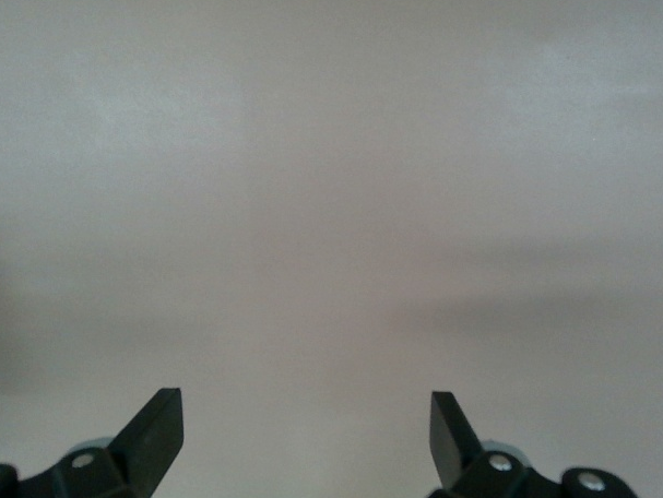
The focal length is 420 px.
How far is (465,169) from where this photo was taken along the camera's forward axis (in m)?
0.514

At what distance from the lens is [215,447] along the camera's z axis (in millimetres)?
594

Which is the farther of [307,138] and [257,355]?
[257,355]

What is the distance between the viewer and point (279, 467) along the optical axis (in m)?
0.598

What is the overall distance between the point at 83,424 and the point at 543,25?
783 mm

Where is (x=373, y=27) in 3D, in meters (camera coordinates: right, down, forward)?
(0.048, -0.256, 0.484)

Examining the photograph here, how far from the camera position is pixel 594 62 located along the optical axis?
1.593 ft

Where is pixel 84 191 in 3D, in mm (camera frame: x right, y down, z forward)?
(-308, -71, 528)

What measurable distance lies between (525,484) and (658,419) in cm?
64.7

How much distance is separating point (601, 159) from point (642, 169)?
0.054m

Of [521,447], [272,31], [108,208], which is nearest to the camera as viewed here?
[272,31]

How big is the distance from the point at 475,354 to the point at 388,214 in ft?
0.730

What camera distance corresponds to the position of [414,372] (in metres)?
0.566

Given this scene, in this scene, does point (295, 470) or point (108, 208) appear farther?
point (295, 470)

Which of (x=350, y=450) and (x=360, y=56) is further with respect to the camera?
(x=350, y=450)

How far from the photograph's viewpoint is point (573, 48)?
1.585 feet

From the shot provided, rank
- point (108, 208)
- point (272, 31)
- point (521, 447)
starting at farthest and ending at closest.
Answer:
1. point (521, 447)
2. point (108, 208)
3. point (272, 31)

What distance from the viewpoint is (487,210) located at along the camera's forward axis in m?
0.523

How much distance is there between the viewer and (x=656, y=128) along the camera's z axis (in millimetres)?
498

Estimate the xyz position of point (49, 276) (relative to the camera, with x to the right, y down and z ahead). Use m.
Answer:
(-0.365, 0.036, 0.550)

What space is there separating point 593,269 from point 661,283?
0.092 m

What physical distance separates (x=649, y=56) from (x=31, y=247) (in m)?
0.791

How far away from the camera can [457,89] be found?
495 millimetres
